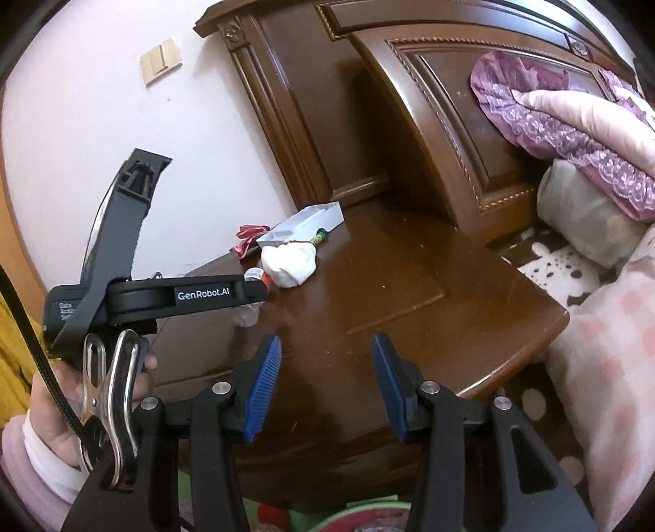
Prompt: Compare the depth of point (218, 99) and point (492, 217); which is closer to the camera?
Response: point (492, 217)

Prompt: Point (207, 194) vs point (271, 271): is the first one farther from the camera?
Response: yes

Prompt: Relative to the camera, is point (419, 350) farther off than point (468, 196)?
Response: no

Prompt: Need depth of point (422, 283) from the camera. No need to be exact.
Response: 0.19 metres

